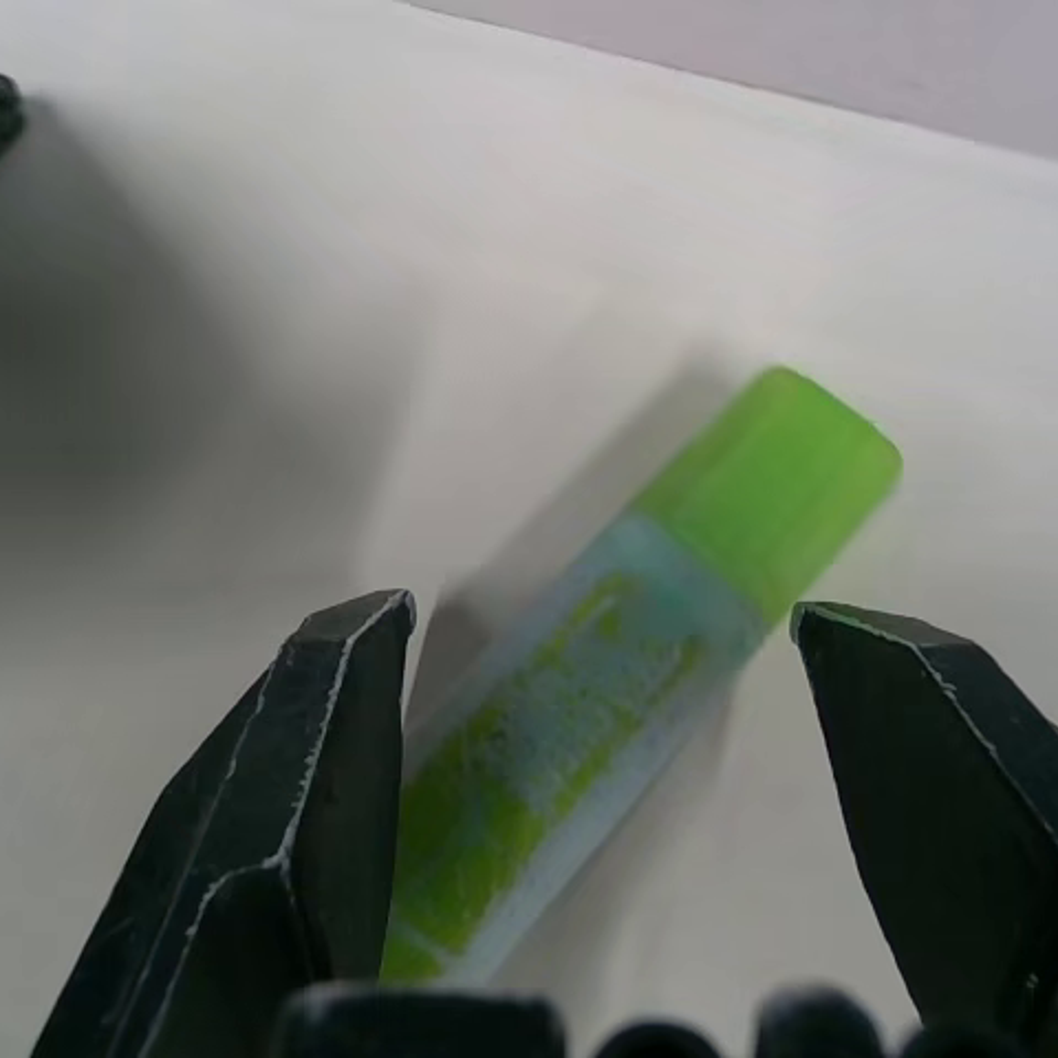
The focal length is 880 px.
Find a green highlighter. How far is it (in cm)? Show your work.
Pixel: (547, 739)
Edges: (524, 615), (679, 746)
Span in pixels = sqrt((679 - 524)**2 + (746 - 615)**2) = 203 px
Real span ~ 2.6 cm
Depth = focal length * real span / span in pixels = 880 * 2.6 / 203 = 11.3 cm
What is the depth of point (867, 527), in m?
0.14
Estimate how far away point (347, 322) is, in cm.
14.8
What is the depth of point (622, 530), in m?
0.12
